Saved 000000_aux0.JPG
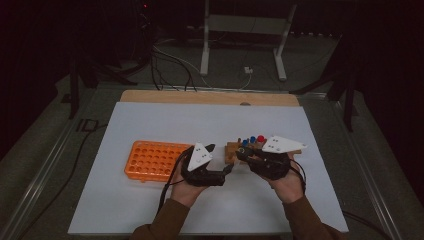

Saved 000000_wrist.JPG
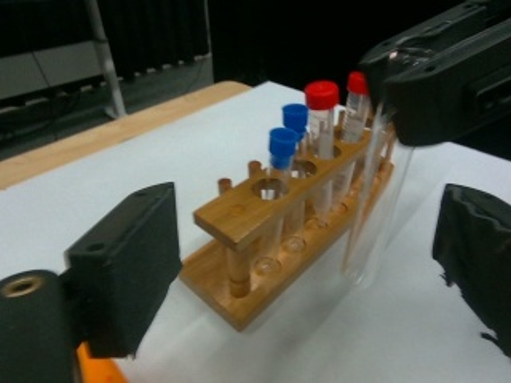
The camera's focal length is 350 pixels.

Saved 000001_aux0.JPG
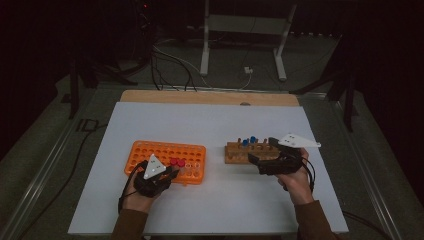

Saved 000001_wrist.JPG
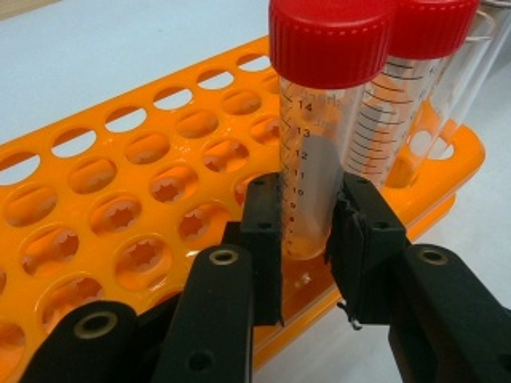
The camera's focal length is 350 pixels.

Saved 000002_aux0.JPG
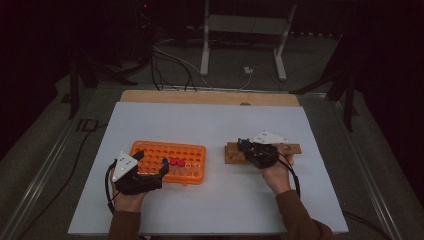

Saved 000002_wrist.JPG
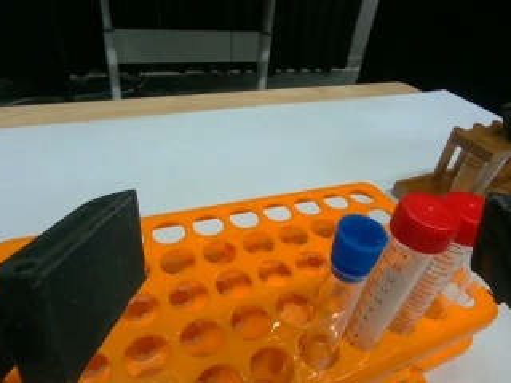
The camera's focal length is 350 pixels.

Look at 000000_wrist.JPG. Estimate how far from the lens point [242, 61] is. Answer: Roughly 140.2 cm.
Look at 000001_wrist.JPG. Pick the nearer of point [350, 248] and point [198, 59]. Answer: Point [350, 248] sits closer.
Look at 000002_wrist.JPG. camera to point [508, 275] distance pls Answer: 7.2 cm from the camera.
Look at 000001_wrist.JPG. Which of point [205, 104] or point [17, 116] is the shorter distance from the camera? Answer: Point [205, 104] is closer to the camera.
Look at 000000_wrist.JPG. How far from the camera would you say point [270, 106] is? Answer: 51.0 cm.
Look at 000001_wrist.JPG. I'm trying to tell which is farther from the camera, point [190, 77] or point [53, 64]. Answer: Point [53, 64], I'd say.
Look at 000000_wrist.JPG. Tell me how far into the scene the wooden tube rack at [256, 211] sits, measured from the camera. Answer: Depth: 19.6 cm.
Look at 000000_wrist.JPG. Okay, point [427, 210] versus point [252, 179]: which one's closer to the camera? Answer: Looks like point [252, 179].
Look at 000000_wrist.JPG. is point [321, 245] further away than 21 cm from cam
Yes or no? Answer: yes
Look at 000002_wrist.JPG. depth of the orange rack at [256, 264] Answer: About 18.3 cm.
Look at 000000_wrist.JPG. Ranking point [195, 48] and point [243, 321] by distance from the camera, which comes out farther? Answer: It's point [195, 48].
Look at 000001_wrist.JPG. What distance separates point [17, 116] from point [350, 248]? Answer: About 24.2 cm apart.
